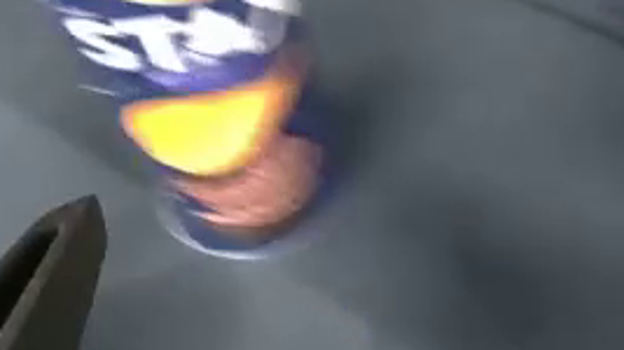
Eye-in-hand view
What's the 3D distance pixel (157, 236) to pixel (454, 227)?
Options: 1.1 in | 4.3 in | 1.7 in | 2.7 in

4.3 in

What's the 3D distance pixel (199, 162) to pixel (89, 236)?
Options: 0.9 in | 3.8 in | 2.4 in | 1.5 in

3.8 in

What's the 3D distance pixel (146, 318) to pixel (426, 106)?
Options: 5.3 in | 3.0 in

5.3 in

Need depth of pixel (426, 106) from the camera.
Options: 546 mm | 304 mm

304 mm

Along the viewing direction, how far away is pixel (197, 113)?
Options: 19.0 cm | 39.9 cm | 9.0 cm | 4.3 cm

19.0 cm

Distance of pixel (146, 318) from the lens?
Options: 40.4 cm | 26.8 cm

26.8 cm

